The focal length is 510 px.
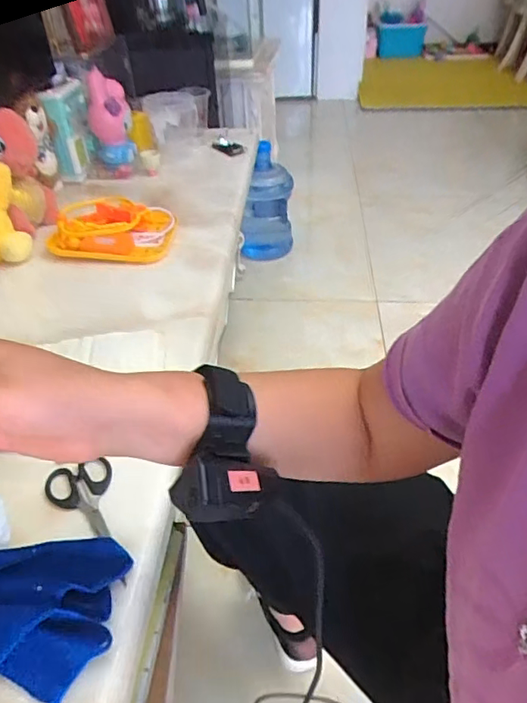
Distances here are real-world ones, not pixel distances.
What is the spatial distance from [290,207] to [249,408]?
144.0 centimetres

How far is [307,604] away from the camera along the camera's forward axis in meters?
0.53

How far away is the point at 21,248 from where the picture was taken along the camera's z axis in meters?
0.83

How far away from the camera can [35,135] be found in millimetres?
907

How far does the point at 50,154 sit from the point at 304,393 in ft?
2.69

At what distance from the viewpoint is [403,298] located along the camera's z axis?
1633 mm

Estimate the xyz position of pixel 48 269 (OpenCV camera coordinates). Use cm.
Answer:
(-35.1, -13.4, 83.0)

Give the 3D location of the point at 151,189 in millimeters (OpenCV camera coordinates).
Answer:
(-247, -355, 1118)

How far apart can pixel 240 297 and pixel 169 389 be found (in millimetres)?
1216

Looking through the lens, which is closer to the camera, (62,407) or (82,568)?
(62,407)

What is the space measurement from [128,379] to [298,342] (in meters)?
1.22

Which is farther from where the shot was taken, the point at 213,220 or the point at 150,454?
the point at 213,220

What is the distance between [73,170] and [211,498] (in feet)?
3.08

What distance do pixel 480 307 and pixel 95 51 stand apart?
1064mm

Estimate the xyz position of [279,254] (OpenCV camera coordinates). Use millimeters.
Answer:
(53, -314, 1657)

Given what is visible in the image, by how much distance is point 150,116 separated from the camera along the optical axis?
1091 millimetres

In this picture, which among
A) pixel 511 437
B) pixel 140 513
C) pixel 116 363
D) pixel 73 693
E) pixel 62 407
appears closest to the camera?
pixel 511 437

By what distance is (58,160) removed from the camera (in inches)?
38.95

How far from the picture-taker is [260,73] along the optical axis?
1.37 m

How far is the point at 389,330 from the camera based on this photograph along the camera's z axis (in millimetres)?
1614

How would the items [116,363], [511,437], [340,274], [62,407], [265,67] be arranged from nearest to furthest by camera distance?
[511,437] → [62,407] → [116,363] → [265,67] → [340,274]

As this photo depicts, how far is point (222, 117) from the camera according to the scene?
1.31 metres
